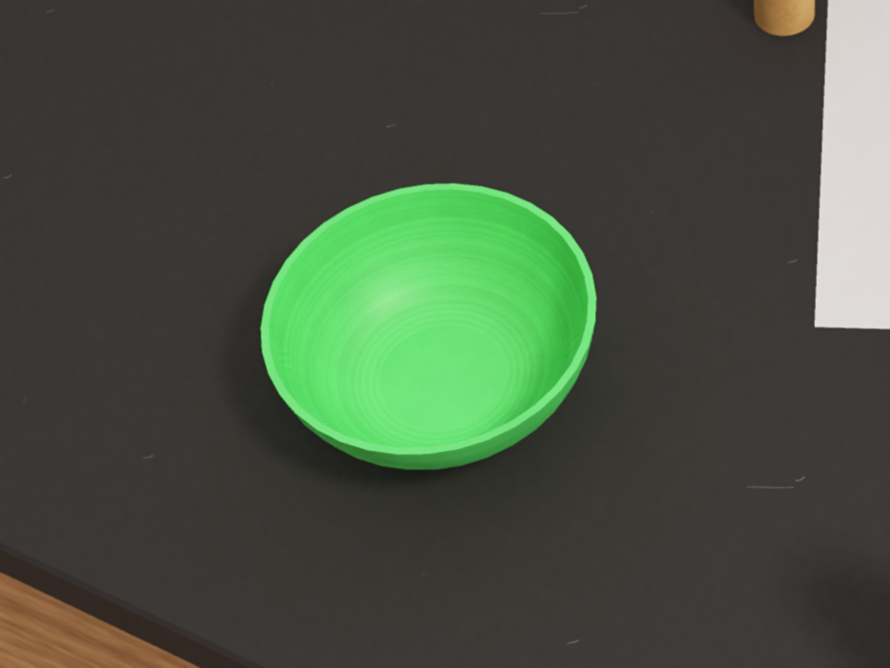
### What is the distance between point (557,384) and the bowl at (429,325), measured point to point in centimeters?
9.7

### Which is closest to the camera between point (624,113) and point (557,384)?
point (557,384)

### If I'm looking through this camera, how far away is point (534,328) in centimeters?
85.0

